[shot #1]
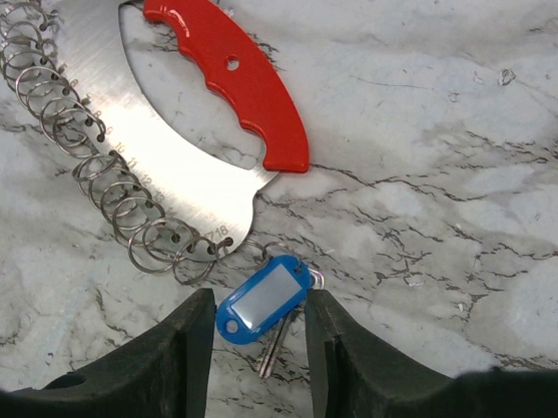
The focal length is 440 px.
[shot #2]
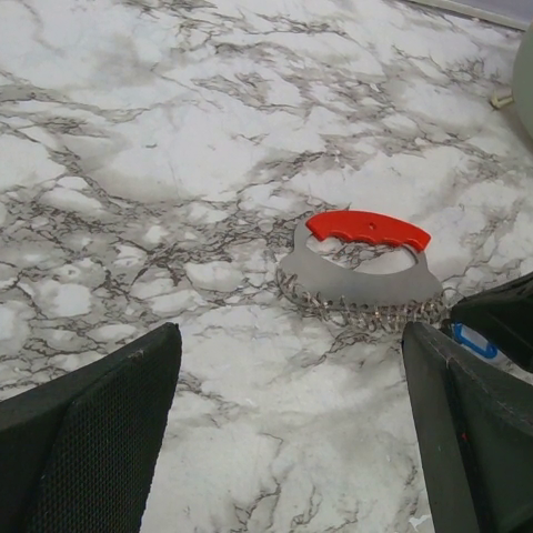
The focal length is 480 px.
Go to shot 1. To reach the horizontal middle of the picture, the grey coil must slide right.
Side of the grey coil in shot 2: right.
